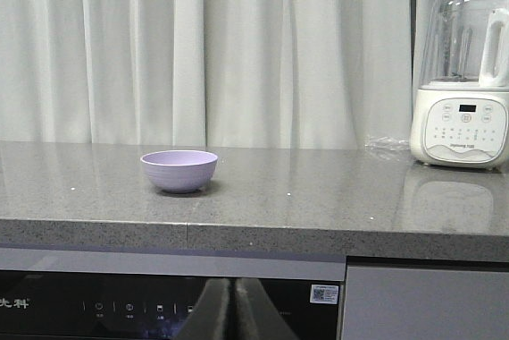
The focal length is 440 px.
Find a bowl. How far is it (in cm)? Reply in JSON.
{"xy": [179, 172], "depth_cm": 72.0}
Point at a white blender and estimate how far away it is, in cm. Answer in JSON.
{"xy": [465, 118], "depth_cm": 91.2}
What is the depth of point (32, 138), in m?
1.284
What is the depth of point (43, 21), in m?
1.185
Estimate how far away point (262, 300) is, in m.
0.104
